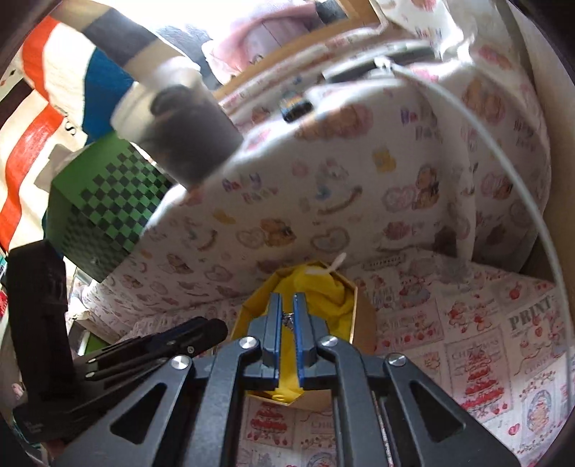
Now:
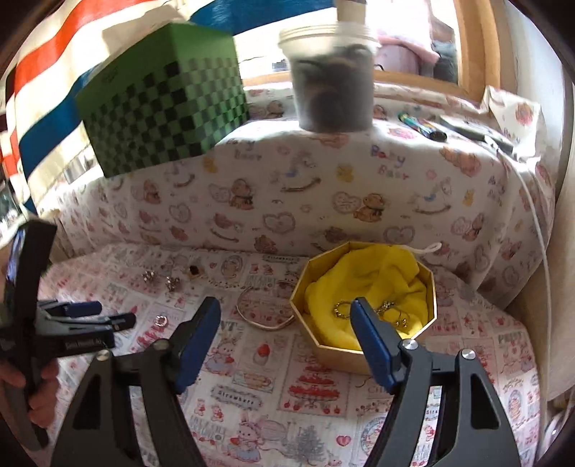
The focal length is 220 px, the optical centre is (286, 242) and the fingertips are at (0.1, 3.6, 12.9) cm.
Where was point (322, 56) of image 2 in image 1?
[148, 126]
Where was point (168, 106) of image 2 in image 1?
[91, 232]
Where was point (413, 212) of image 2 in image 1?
[320, 216]
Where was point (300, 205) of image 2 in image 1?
[220, 255]
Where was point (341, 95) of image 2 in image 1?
[180, 148]
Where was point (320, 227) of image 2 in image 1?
[249, 265]
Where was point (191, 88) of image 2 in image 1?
[93, 214]
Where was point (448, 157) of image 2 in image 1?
[310, 136]
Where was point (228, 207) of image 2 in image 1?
[179, 275]
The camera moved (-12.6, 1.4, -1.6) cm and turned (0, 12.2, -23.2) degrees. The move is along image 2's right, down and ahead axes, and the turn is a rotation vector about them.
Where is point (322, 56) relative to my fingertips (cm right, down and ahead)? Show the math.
Match in image 1: (148, 126)
Lens distortion: too large to triangulate
Depth by eye ≈ 13.0 cm
Right of the camera ≈ 3.0 cm
Down from the camera ≈ -15.1 cm
Offset = (right, down, depth) − fingertips = (3.0, -15.1, 13.0) − (0.1, 3.6, 12.9) = (2.9, -18.7, 0.1) cm
Between the fingers? no
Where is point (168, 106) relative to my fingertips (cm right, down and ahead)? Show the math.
Match in image 1: (91, 232)
Lens distortion: too large to triangulate
Depth by eye ≈ 14.1 cm
Right of the camera ≈ -9.9 cm
Down from the camera ≈ -11.5 cm
Offset = (right, down, depth) − fingertips = (-9.9, -11.5, 14.1) − (0.1, 3.6, 12.9) = (-10.0, -15.1, 1.2) cm
Between the fingers? no
